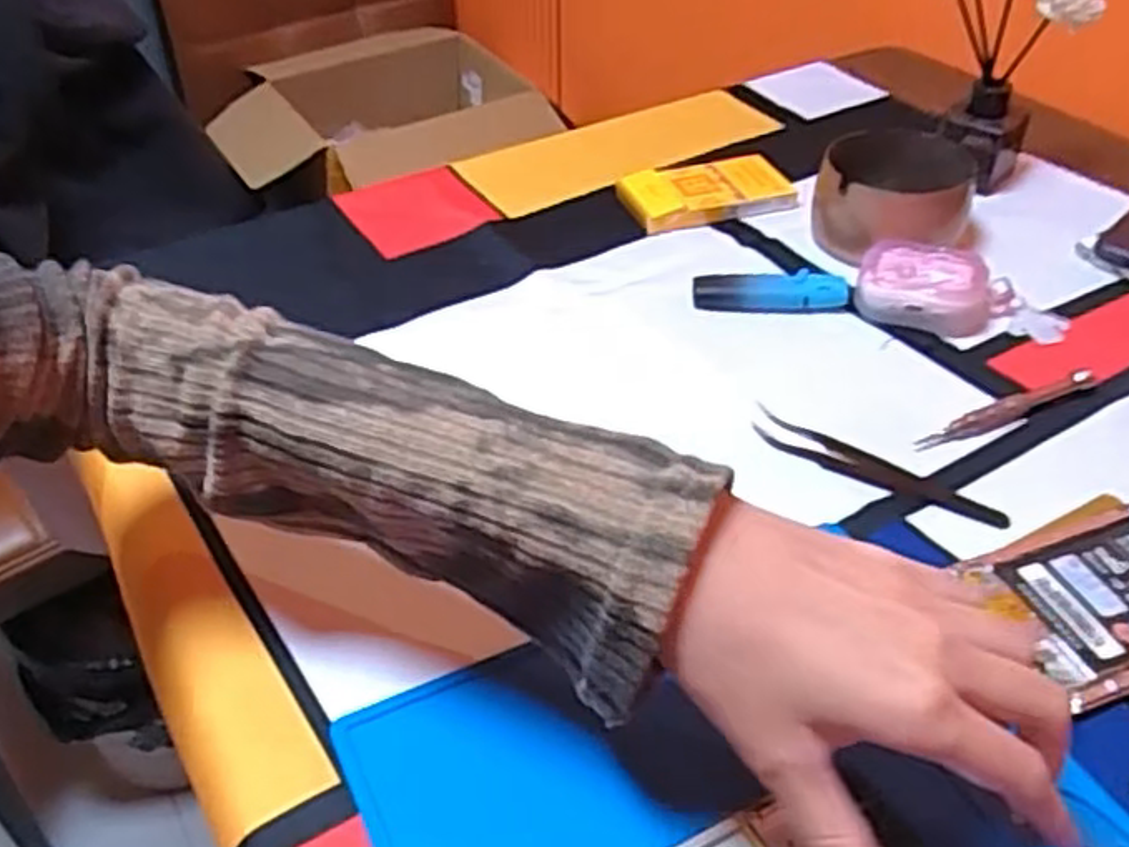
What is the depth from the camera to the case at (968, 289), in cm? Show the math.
Edge pixels: (858, 271), (1066, 324)
Physical size across the line of sight ~ 11.5 cm
Size in the image = sqrt((1066 - 858)**2 + (324 - 271)**2) = 215 px
Focal length ~ 1030 px
Depth = focal length * physical size / size in the image = 1030 * 11.5 / 215 = 55.1 cm
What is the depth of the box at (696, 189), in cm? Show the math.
Edge pixels: (625, 206), (787, 179)
Physical size across the line of sight ~ 10.7 cm
Size in the image = sqrt((787 - 625)**2 + (206 - 179)**2) = 164 px
Depth = focal length * physical size / size in the image = 1030 * 10.7 / 164 = 67.2 cm
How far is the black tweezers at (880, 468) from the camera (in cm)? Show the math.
Edge pixels: (756, 423), (1002, 528)
Physical size across the line of sight ~ 12.2 cm
Size in the image = sqrt((1002 - 756)**2 + (528 - 423)**2) = 267 px
Depth = focal length * physical size / size in the image = 1030 * 12.2 / 267 = 47.1 cm
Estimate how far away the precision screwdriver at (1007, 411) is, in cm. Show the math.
Edge pixels: (918, 449), (1094, 375)
Physical size across the line of sight ~ 9.2 cm
Size in the image = sqrt((1094 - 918)**2 + (449 - 375)**2) = 191 px
Depth = focal length * physical size / size in the image = 1030 * 9.2 / 191 = 49.6 cm
